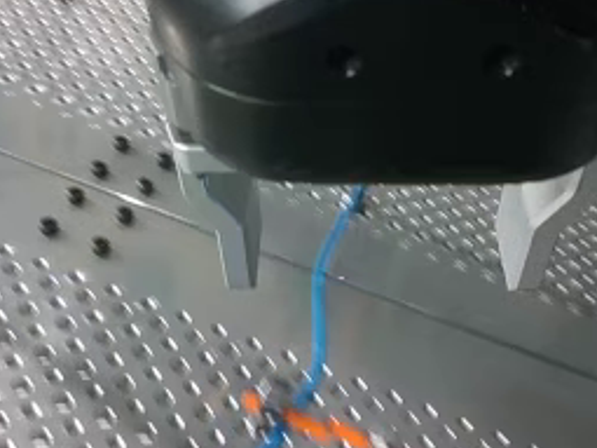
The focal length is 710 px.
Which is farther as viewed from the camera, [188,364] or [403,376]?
[403,376]

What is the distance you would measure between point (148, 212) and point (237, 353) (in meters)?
0.113

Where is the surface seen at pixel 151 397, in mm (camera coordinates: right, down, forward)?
(-70, 83, 342)

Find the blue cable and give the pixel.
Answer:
(319, 287)

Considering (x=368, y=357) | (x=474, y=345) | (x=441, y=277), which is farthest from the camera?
(x=441, y=277)

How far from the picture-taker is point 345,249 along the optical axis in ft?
1.498

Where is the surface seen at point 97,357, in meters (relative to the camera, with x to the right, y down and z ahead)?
(-0.098, 0.065, 0.352)

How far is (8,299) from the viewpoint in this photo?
0.364 meters

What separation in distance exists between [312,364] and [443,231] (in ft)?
0.542

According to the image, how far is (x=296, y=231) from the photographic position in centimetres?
45.7

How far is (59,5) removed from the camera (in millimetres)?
585

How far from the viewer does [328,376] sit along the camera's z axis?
37.8 cm

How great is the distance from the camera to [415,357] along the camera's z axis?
40.3 cm

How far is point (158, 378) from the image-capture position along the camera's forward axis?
1.159 ft

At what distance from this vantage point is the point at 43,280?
0.380m

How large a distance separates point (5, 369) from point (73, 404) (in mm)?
36

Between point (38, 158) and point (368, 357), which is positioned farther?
point (38, 158)

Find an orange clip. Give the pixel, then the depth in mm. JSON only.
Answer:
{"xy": [312, 428], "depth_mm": 352}

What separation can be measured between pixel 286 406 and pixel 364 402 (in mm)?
43
